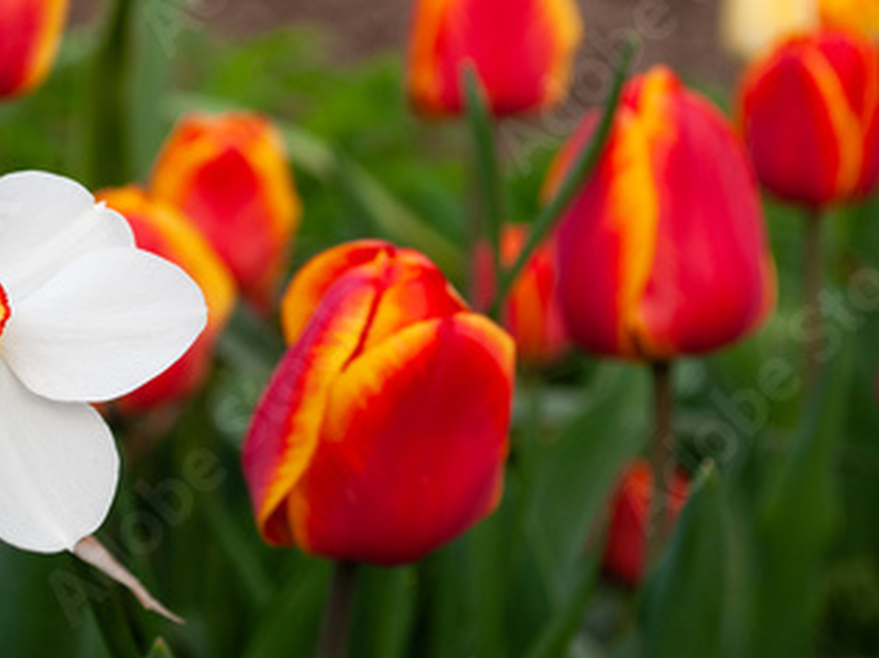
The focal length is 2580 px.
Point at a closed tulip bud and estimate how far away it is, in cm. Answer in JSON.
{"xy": [379, 410], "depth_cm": 44.6}
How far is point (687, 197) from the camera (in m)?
0.583
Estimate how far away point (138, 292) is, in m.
0.367
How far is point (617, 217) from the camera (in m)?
0.582
